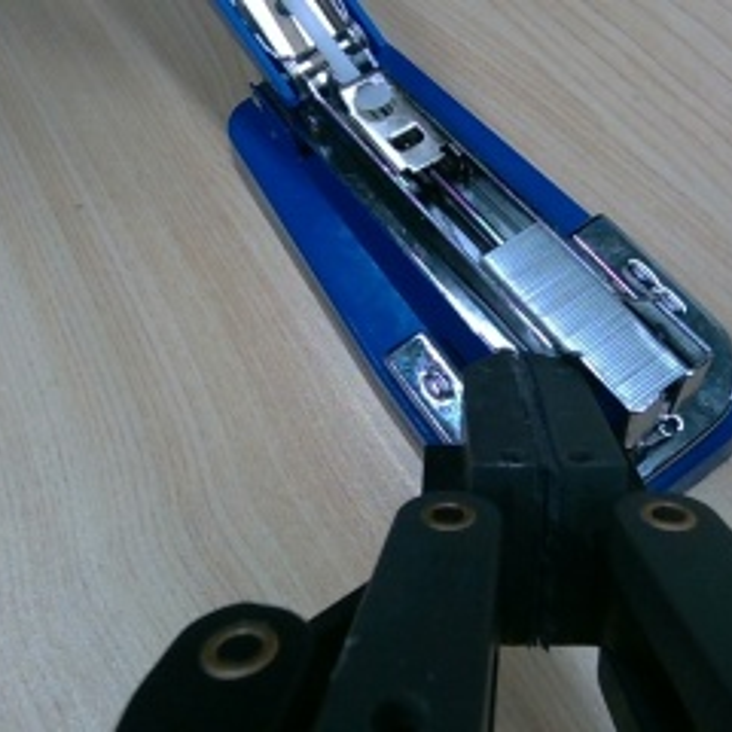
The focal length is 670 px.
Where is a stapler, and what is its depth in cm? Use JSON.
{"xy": [468, 266], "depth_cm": 11.7}
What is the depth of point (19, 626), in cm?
12.3
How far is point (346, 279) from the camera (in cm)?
13.8
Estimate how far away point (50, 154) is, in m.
0.177
